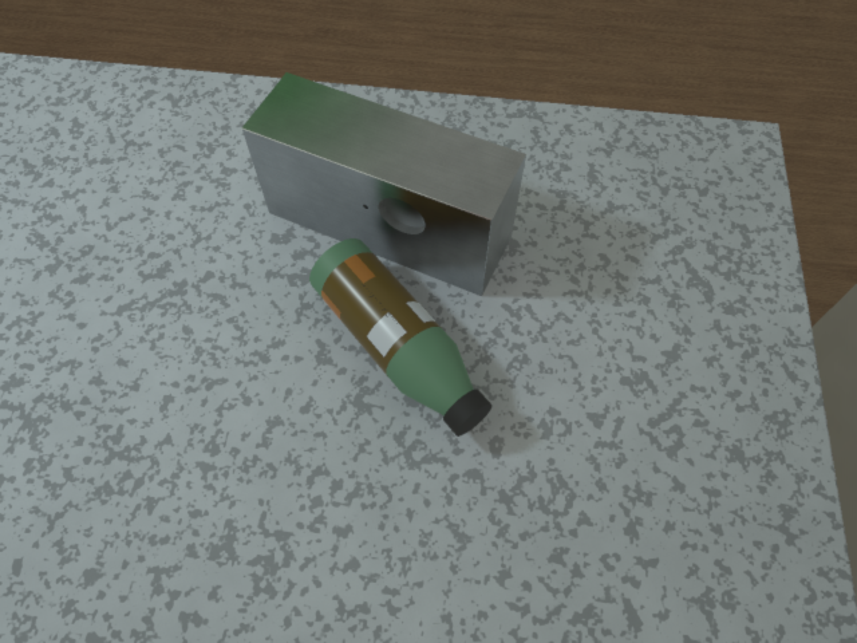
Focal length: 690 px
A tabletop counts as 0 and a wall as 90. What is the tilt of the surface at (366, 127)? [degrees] 0 degrees
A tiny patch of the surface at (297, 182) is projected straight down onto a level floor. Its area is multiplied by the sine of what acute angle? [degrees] 0 degrees
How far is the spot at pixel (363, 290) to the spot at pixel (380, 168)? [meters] 0.080 m
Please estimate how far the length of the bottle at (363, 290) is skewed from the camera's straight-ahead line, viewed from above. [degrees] 39 degrees
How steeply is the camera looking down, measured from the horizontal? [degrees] 61 degrees
